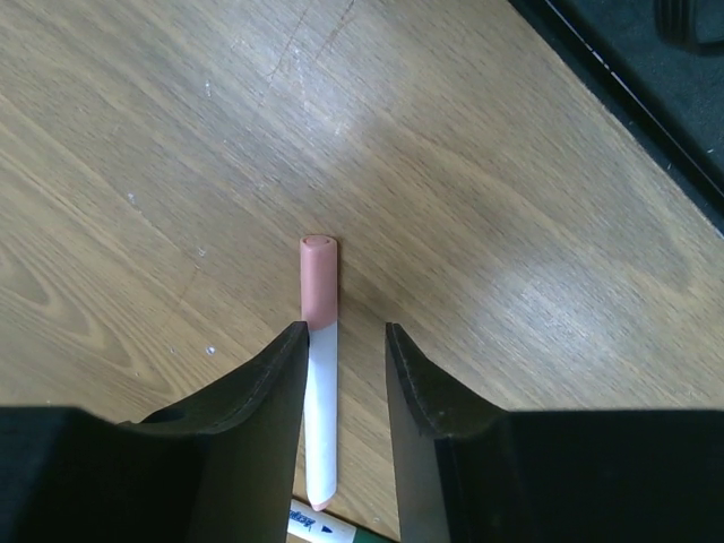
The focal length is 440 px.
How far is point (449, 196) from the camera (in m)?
0.137
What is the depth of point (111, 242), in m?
0.164
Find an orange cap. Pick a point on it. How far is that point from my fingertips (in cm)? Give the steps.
Where the fingertips would meet: pixel (345, 333), depth ≈ 14.9 cm
Orange cap: pixel (318, 282), depth ≈ 14.9 cm
Forward = object depth - fingertip depth = 14.9 - 14.9 = 0.0 cm
Right of the fingertips ≈ -0.9 cm
Down from the fingertips ≈ -1.7 cm
Distance = √(forward² + right² + down²) = √(0.0² + (-0.9)² + (-1.7)²) = 1.9 cm
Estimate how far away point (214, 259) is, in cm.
15.9
